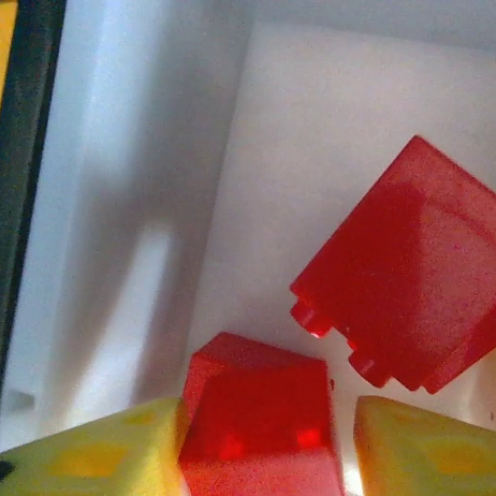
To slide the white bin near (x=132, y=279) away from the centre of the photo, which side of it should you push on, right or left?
right
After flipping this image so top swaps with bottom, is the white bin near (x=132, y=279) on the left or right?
left
